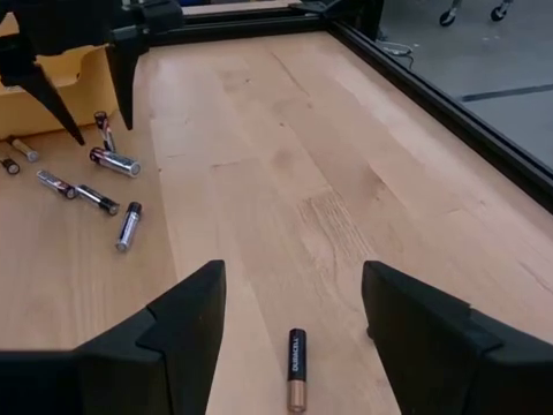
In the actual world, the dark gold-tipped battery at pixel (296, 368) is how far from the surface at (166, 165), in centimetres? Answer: Roughly 22.1 cm.
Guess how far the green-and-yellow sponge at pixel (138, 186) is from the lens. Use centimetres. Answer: I can't spot any green-and-yellow sponge.
